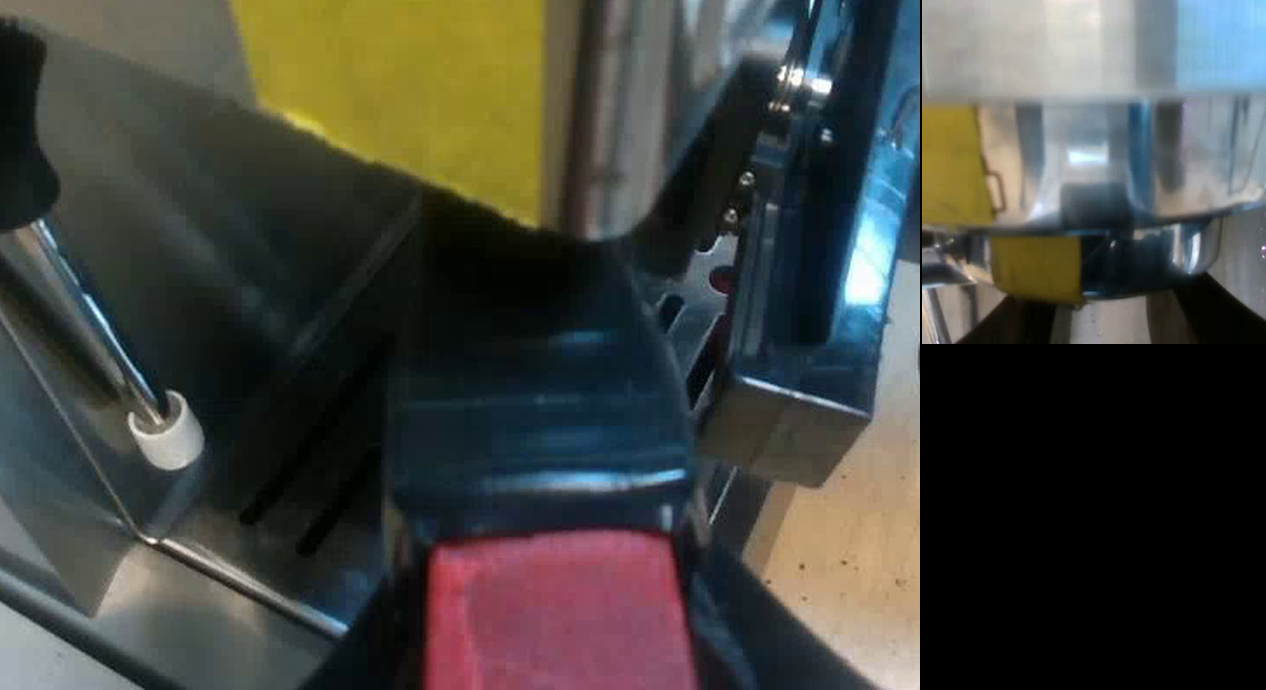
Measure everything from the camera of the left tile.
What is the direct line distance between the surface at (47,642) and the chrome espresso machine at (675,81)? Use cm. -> Around 21.4 centimetres, point to point.
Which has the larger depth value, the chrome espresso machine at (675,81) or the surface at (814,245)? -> The surface at (814,245) is more distant.
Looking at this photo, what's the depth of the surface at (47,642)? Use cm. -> I'd estimate 23.5 centimetres.
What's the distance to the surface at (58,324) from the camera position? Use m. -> Close to 0.194 metres.
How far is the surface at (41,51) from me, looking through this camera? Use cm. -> The depth is 15.2 centimetres.
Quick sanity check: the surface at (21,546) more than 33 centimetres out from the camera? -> No.
